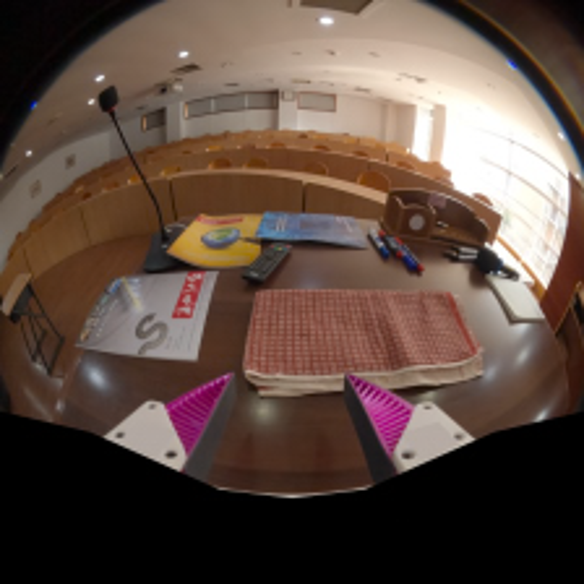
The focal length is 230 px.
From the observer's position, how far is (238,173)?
1.965 metres

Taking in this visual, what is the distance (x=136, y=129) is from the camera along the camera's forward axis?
4.612 m

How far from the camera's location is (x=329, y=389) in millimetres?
258

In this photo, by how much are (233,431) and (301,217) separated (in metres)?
0.591

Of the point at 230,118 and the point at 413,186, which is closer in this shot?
the point at 413,186

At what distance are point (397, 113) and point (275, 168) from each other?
5.607 m

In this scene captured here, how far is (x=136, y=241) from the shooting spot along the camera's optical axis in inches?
94.74

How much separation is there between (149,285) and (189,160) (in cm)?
365.5

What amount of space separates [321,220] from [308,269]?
249mm

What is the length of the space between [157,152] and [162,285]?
19.282ft

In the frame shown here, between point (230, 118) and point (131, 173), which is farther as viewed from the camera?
point (230, 118)

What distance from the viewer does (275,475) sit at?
0.178m

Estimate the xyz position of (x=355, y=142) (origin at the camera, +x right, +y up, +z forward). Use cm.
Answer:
(138.0, 323.7, 404.0)

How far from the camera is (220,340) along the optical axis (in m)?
0.317

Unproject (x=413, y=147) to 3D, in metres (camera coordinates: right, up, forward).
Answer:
(3.438, 4.090, 4.807)

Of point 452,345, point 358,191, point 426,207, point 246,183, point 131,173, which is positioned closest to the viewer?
point 452,345

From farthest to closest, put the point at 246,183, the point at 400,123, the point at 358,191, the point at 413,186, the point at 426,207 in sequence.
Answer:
the point at 400,123
the point at 413,186
the point at 246,183
the point at 358,191
the point at 426,207

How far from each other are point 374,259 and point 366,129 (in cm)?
731.0

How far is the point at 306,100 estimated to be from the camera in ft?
16.256

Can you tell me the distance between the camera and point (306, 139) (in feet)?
11.368

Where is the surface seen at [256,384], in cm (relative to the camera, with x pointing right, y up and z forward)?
(-4.3, -11.3, 25.7)

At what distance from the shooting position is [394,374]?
265 millimetres

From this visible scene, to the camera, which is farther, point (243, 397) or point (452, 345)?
point (452, 345)
